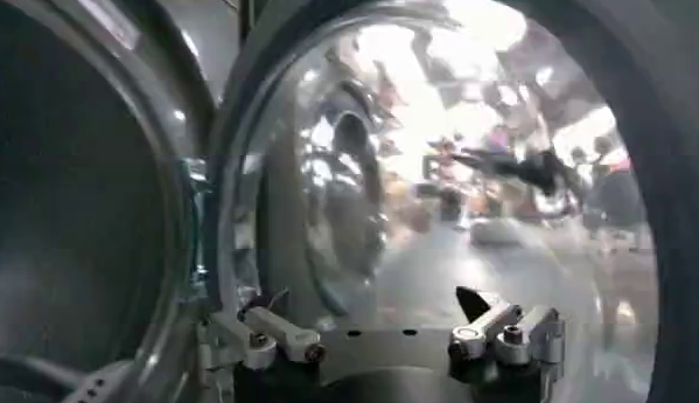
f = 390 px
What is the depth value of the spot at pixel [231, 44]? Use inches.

around 20.9 in

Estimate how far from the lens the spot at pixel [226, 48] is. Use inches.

around 20.4 in

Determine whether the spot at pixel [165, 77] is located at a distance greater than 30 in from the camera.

no

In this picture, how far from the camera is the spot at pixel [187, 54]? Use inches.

around 17.6 in

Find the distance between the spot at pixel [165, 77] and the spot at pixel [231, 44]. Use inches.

around 5.1 in

